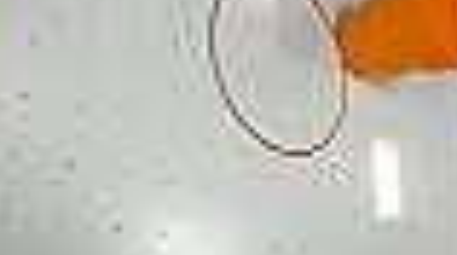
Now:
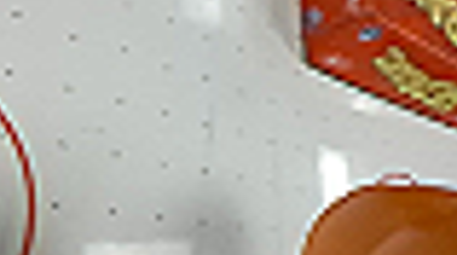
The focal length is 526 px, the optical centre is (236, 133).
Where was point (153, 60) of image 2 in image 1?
hidden
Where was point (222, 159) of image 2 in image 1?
hidden
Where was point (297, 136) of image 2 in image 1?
hidden
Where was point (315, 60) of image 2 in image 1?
out of view
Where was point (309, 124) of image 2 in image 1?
out of view
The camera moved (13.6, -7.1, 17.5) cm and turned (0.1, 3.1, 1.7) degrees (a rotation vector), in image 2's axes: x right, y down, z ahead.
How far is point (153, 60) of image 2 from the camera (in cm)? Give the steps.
In image 1: hidden, so can't triangulate
Depth by eye ≈ 26.9 cm
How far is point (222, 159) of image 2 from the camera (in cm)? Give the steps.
In image 1: hidden, so can't triangulate
Depth by eye ≈ 29.0 cm
